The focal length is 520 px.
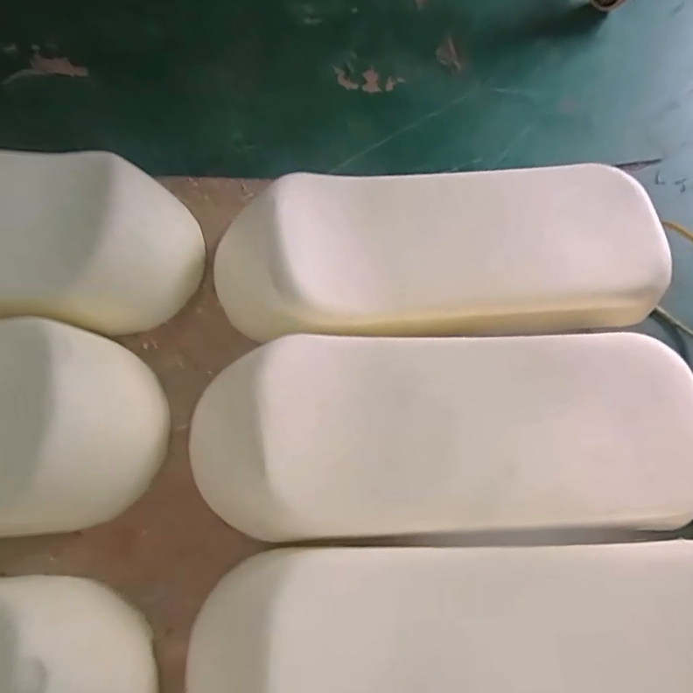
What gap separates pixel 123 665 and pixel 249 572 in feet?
0.32

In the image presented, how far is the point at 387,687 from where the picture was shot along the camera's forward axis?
35.0cm

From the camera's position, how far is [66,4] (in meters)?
0.94

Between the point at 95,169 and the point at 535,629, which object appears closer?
the point at 535,629

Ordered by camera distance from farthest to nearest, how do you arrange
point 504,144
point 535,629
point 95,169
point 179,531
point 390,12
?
point 390,12
point 504,144
point 95,169
point 179,531
point 535,629

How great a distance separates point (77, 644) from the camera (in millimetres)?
341

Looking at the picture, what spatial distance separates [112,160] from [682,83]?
0.99m

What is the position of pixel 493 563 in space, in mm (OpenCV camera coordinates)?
(108, 159, 380)

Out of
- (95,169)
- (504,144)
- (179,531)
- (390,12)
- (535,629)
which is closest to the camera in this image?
(535,629)

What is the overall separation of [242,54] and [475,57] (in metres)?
0.43

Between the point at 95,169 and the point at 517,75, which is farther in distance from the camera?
the point at 517,75

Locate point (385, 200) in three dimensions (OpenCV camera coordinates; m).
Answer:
(0.037, -0.139, 0.495)

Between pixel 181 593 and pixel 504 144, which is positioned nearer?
pixel 181 593

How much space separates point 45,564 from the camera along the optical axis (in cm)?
39.0

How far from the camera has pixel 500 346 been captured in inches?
16.97

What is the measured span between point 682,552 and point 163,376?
435mm

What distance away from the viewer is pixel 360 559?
14.60 inches

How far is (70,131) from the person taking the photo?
0.88 m

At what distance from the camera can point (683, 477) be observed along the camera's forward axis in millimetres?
406

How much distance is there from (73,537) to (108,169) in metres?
0.31

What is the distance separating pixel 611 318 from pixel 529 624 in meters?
0.28

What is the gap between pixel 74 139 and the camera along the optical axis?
0.88 metres

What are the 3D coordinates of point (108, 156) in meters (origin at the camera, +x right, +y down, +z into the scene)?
(-0.212, -0.170, 0.462)
